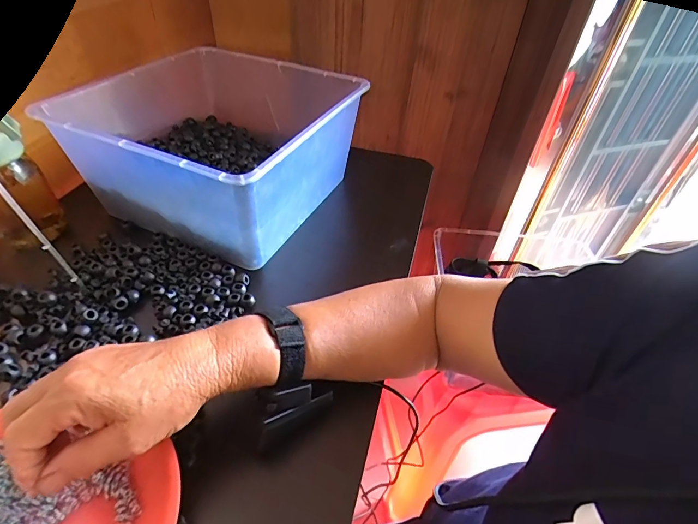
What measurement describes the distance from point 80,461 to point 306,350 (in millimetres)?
157

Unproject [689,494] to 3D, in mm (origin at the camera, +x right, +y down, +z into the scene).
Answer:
(139, 95, 160)

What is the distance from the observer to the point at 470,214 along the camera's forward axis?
3.939 feet

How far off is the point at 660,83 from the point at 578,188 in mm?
210

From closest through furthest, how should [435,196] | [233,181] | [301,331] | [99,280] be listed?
1. [301,331]
2. [233,181]
3. [99,280]
4. [435,196]

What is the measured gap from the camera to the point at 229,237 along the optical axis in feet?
1.414

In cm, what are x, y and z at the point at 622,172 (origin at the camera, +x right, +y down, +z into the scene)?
(55.8, -18.3, 79.7)

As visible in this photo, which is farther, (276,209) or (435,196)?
(435,196)

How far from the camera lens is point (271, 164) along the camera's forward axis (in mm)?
377

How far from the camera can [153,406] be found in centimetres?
24.3

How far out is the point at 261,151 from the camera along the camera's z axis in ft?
2.014

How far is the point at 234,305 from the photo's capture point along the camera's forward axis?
1.372ft

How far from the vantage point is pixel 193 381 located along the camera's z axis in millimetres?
259

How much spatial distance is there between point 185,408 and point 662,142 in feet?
3.112

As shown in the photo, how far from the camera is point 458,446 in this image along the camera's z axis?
0.718 m

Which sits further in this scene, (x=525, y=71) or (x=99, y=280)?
(x=525, y=71)

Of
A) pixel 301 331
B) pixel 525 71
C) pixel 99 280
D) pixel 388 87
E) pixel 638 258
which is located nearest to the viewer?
pixel 638 258

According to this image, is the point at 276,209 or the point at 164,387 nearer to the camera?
the point at 164,387

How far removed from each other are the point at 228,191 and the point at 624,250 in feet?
3.363

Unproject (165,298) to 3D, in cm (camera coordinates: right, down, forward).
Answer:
(-19.5, 3.9, 41.5)

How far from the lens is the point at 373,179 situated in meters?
0.740

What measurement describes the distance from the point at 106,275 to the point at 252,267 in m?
0.153

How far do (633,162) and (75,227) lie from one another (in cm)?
98.3
